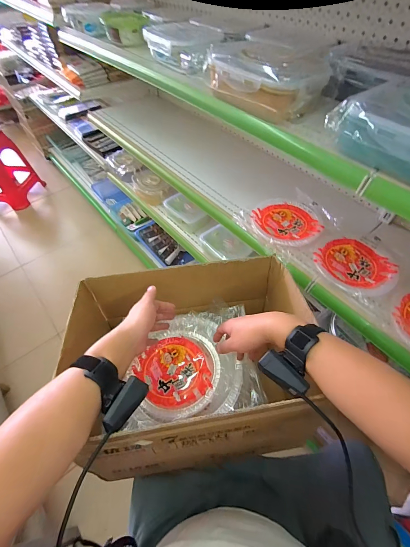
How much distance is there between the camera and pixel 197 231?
1.148m

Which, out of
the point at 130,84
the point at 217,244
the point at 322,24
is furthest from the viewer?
the point at 130,84

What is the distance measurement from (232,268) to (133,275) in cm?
21.9

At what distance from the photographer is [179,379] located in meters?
0.564

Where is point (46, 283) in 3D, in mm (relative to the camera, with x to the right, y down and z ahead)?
(-1119, 70, 1873)

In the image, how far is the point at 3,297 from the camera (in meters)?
1.763

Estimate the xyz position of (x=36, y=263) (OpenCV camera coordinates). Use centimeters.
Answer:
(-123.2, -7.5, 193.5)

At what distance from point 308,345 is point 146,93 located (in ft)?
5.094

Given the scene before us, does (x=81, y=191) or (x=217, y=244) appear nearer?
(x=217, y=244)

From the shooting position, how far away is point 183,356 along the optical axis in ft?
1.966

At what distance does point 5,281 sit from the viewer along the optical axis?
1851 mm

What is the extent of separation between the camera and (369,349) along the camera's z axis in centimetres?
82.9

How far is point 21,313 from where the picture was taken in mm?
1686

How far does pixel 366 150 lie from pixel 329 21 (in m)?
0.521

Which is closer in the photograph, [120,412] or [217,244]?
[120,412]

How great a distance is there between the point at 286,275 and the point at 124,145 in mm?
934

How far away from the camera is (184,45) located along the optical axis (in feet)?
2.112

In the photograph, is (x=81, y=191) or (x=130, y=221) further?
(x=81, y=191)

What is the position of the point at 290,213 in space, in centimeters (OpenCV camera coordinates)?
(24.5, -17.2, 76.3)

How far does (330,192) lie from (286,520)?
2.781 feet

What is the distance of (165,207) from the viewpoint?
1207 millimetres

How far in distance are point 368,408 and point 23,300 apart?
2018 mm

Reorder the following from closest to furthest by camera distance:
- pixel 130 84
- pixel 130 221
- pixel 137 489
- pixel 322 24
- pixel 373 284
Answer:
pixel 137 489
pixel 373 284
pixel 322 24
pixel 130 84
pixel 130 221
